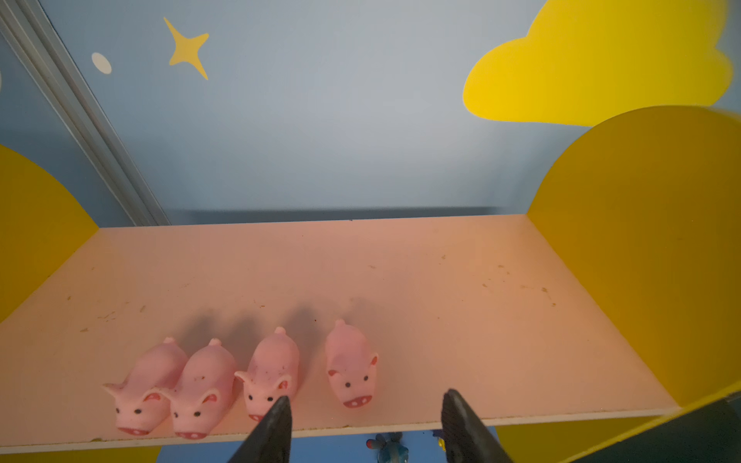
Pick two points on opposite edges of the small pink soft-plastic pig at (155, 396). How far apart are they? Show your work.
Real span ≈ 3.3 cm
Edge pixels: (133, 367), (168, 412)
Span in pixels = √((168 - 133)² + (412 - 367)²) = 57 px
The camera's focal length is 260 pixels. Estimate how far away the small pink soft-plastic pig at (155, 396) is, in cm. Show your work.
Depth = focal length · real span / span in pixels = 260 · 3.3 / 57 = 15.1 cm
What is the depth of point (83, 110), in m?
0.33
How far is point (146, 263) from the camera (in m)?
0.25
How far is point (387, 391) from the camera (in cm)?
17.2
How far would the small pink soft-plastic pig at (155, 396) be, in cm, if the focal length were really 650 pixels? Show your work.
Depth = focal length · real span / span in pixels = 650 · 3.3 / 57 = 37.6 cm
